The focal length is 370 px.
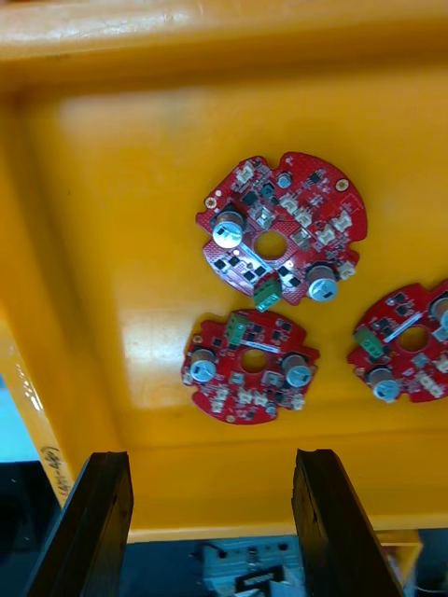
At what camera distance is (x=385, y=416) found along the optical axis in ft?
0.937

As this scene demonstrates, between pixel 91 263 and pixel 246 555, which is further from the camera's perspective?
pixel 246 555

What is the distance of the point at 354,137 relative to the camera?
190 mm

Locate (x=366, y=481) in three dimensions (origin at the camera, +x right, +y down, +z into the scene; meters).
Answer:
(0.112, 0.142, 0.269)

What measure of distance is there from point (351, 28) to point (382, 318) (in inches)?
6.75

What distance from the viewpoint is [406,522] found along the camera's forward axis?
0.827 feet

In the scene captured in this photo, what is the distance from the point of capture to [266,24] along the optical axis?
4.56 inches

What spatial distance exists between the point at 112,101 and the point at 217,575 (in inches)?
79.31

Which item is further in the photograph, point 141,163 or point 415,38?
point 141,163

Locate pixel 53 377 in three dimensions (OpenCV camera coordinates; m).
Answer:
(-0.092, 0.050, 0.209)

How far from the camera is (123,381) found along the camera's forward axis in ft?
0.888

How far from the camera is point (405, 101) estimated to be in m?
0.181

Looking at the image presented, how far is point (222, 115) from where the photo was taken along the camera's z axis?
18.5 centimetres

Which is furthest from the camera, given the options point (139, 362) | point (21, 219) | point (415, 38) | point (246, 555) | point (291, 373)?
point (246, 555)

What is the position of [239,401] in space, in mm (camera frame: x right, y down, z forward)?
(17, 80, 262)

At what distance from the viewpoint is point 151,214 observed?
210mm

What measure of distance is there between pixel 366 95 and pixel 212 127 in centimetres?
7.8

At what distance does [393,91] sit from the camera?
7.05 inches

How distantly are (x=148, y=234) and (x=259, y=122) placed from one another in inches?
3.40

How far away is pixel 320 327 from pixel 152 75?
17.9 centimetres

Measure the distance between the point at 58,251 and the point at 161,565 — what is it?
74.59 inches

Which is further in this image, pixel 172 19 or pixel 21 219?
pixel 21 219

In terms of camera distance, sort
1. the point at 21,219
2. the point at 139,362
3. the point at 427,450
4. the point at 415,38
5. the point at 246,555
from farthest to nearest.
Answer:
the point at 246,555 → the point at 427,450 → the point at 139,362 → the point at 21,219 → the point at 415,38
